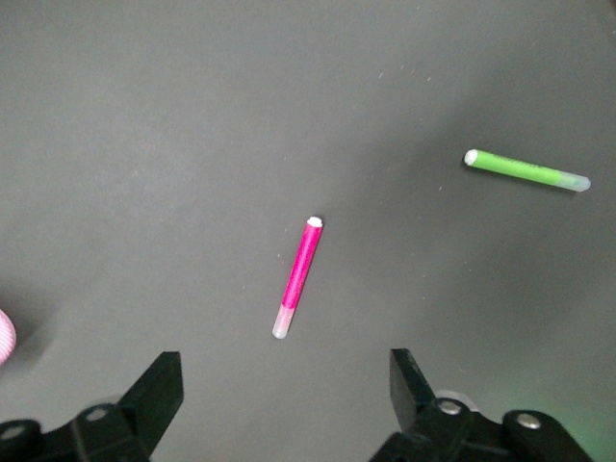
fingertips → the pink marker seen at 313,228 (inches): 8
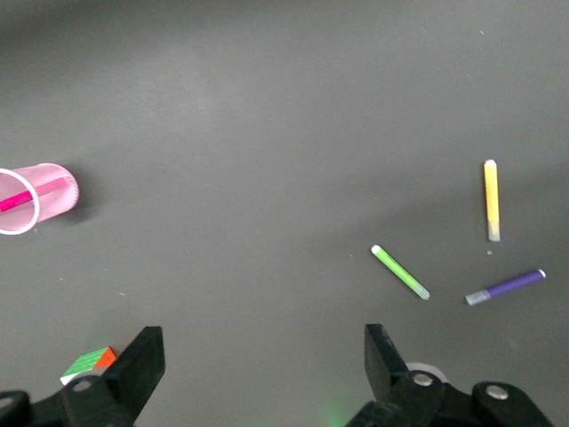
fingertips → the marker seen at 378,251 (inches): 17
